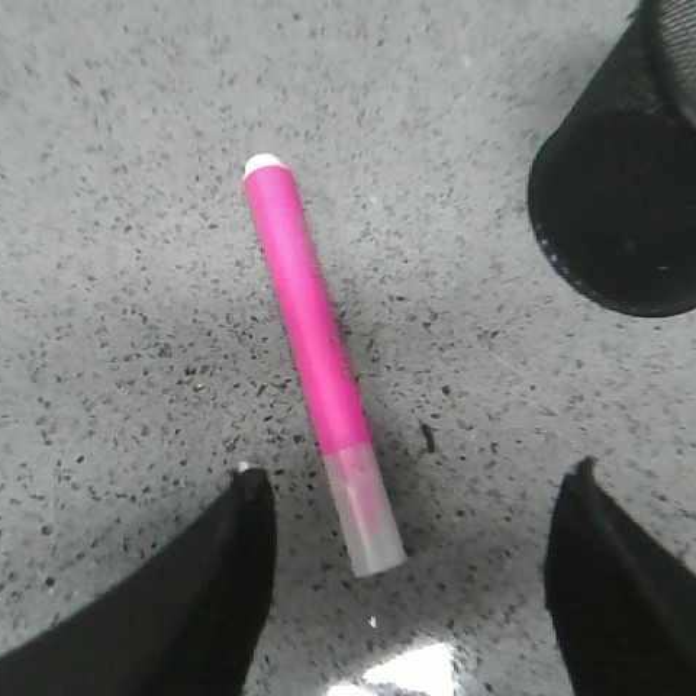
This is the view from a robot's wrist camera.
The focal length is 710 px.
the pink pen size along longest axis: 13 cm.
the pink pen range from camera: 21 cm.
